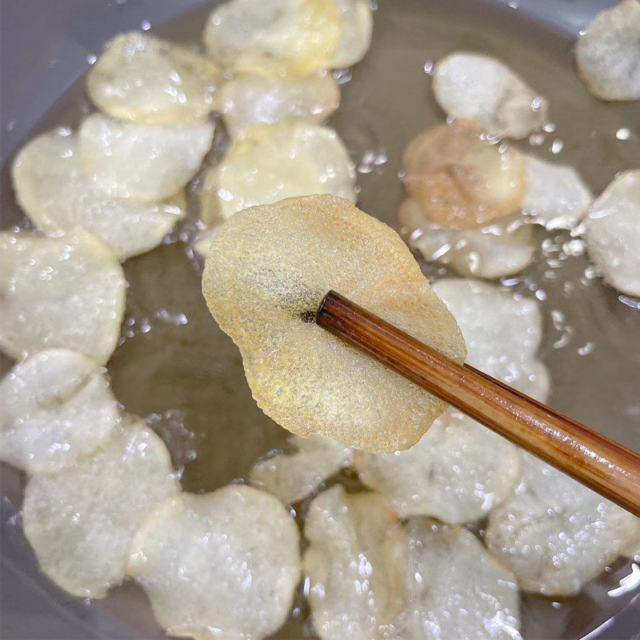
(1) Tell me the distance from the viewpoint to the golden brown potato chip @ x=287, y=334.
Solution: 20.0cm
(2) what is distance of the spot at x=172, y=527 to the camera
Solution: 23.1cm
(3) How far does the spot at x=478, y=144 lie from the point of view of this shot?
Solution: 25.3cm
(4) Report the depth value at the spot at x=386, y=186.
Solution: 25.4cm
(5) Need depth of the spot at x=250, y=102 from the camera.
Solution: 25.5cm
